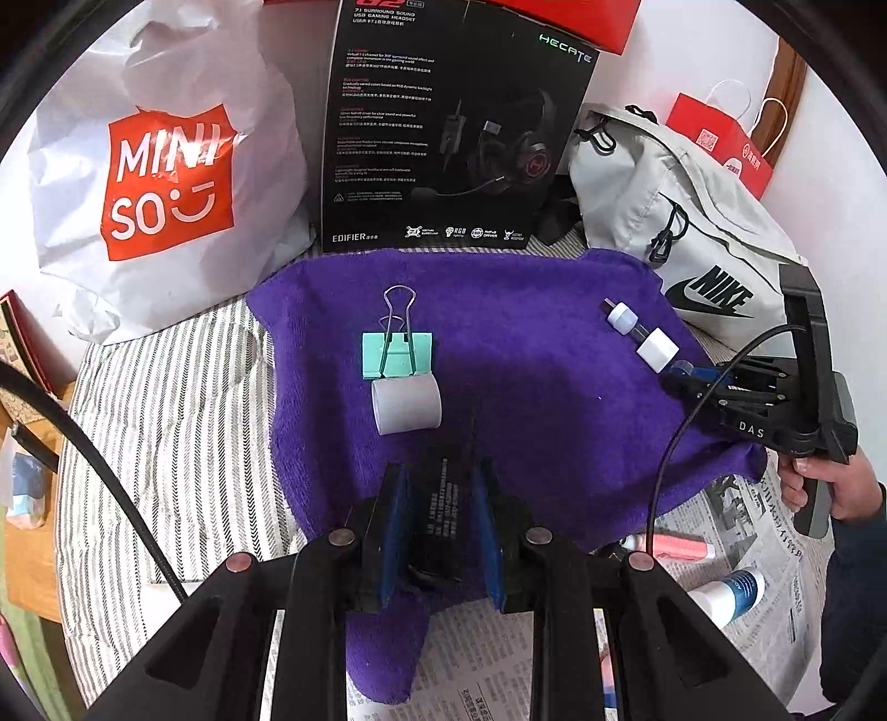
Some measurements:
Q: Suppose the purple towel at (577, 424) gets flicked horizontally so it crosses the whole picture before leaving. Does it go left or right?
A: Left.
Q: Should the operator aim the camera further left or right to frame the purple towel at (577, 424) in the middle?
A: Right.
